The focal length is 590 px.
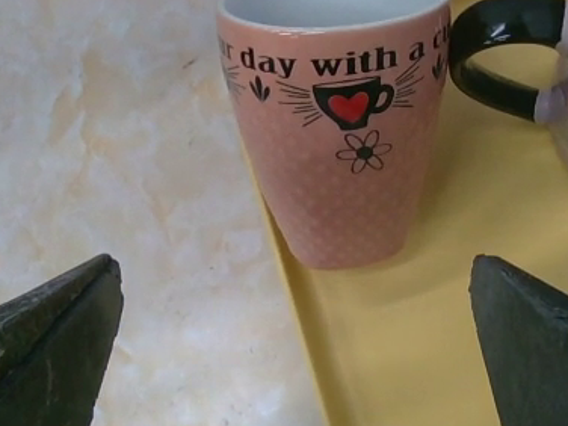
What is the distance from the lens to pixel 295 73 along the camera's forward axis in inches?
5.83

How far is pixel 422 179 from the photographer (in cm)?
18.6

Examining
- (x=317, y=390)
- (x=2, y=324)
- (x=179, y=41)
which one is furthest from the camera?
(x=179, y=41)

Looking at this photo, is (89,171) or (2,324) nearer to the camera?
(2,324)

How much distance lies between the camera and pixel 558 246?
8.37 inches

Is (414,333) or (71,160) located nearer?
(414,333)

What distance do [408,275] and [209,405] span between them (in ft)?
0.304

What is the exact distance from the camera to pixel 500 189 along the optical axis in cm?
22.2

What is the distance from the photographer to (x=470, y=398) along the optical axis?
0.690ft

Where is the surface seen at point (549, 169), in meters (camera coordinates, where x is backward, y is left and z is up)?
(-0.219, -0.101, 0.016)

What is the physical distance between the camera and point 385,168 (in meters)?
0.168

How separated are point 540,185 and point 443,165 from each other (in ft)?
0.121

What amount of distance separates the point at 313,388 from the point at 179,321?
6.2 centimetres

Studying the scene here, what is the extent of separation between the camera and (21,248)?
0.894 feet

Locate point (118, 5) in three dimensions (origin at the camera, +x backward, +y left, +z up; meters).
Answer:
(-0.288, 0.081, 0.102)

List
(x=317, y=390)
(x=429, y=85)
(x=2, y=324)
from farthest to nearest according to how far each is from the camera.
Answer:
(x=317, y=390) > (x=429, y=85) > (x=2, y=324)

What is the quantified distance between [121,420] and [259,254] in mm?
86

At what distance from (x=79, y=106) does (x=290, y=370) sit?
157 mm

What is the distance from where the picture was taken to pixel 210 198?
0.834 feet

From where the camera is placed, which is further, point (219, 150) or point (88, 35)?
point (88, 35)

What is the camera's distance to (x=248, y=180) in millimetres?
252

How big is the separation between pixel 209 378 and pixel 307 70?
14.1 centimetres

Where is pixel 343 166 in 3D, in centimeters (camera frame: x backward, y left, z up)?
(-16.6, -1.7, 1.3)
